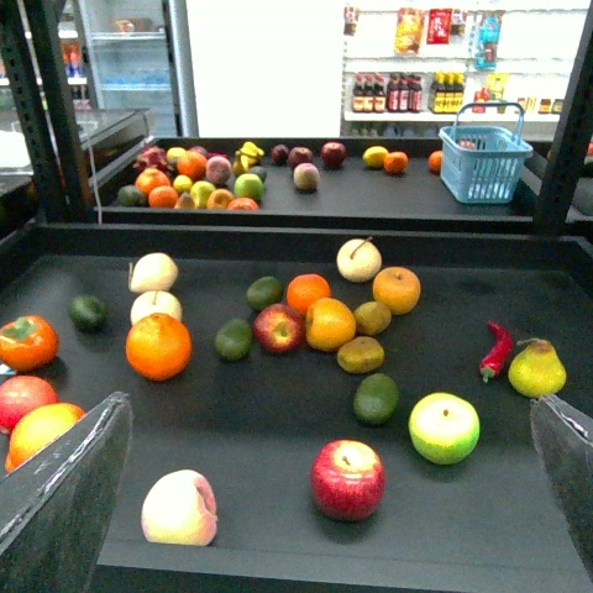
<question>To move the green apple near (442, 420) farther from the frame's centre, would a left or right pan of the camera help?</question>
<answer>Left.</answer>
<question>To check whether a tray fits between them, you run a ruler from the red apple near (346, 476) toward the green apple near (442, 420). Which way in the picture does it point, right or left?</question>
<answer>Right.</answer>
